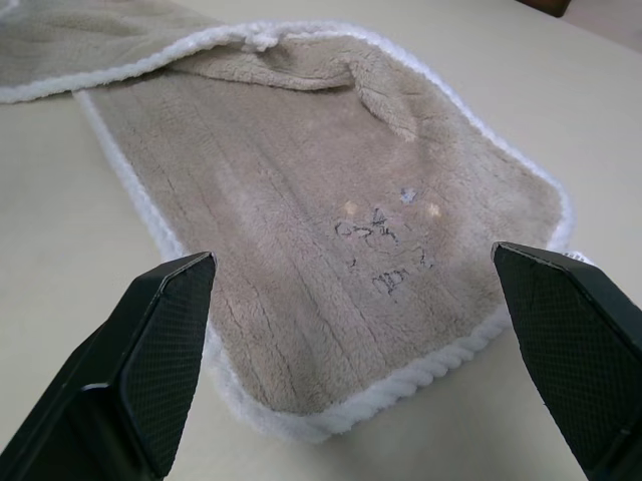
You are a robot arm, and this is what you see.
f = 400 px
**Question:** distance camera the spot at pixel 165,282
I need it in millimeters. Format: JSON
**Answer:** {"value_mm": 74}

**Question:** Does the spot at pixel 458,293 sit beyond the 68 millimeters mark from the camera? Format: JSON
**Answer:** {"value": true}

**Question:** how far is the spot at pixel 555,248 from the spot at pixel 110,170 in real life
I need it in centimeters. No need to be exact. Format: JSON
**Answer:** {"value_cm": 22}

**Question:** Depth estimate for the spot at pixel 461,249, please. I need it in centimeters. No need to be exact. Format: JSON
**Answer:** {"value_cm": 18}

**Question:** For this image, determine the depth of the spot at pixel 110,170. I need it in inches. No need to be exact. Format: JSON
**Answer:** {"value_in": 8}

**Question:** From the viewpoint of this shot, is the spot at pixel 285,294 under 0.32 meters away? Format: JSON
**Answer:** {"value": true}

